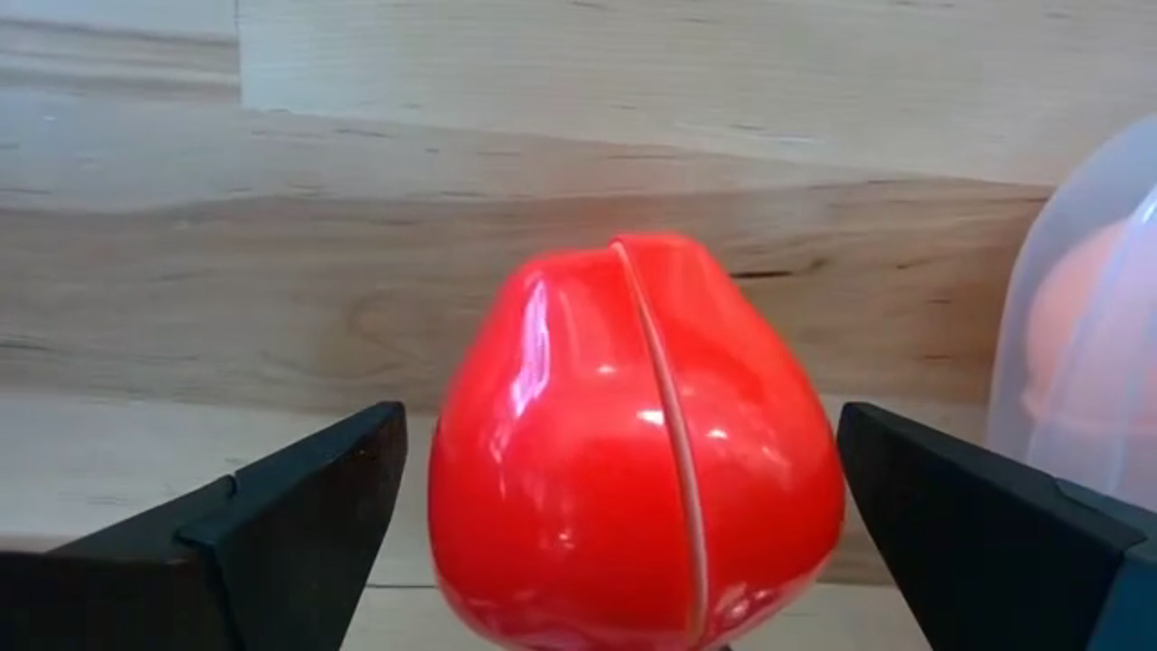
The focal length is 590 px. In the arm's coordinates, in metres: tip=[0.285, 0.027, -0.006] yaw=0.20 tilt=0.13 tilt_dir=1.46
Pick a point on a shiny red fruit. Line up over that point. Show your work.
Shiny red fruit: at (631, 451)
Spot straight below the gripper: (637, 433)
Error right in the picture ≈ -0.005 m
Error up in the picture ≈ 0.012 m (measured in the arm's xy plane; from this camera angle, the point appears below the landing spot)
Picture right, in the arm's axes = (cos(yaw), sin(yaw)) = (cos(0.20), sin(0.20)) = (0.980, 0.199)
Picture up, in the arm's axes = (-sin(yaw), cos(yaw)) = (-0.199, 0.980)
Move = error right × picture right + error up × picture up = -0.005 × (0.980, 0.199) + 0.012 × (-0.199, 0.980) = (-0.007, 0.011) m
New position = tip + move = (0.285, 0.027) + (-0.007, 0.011) = (0.278, 0.038) m
Distance to move = √((-0.007)² + 0.011²) = 0.013 m
Lined up to begin with (within 0.02 m)? 0.013 < 0.02, so yes
